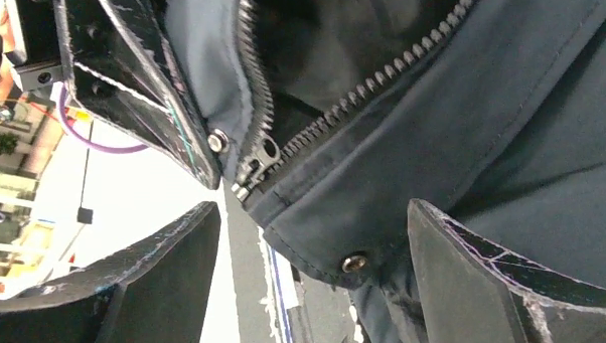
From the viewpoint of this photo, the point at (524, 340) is 6.5cm away.
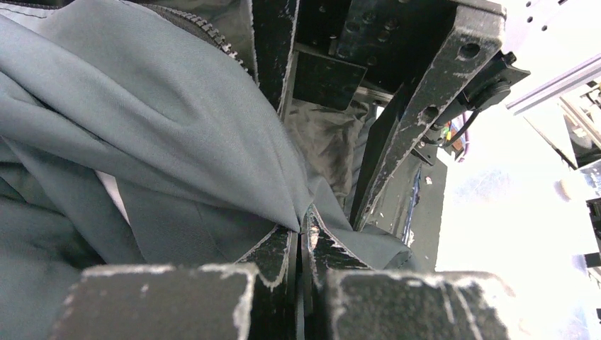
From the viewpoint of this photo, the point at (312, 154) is 32.3cm away.
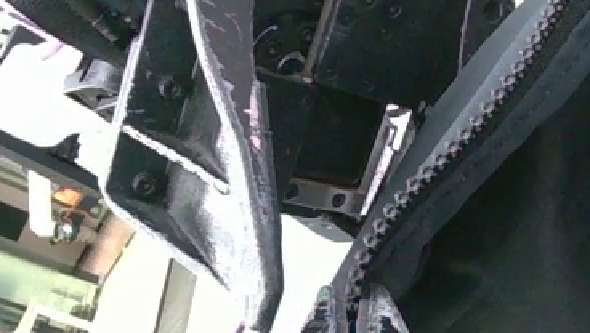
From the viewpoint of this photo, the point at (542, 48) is 15.5cm away.
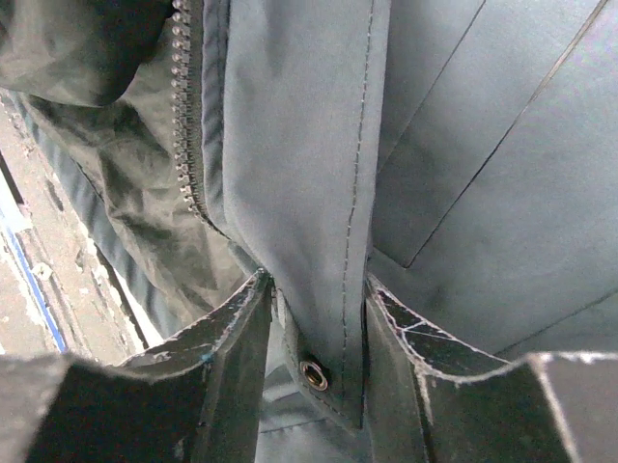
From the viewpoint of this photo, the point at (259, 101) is 12.3cm away.
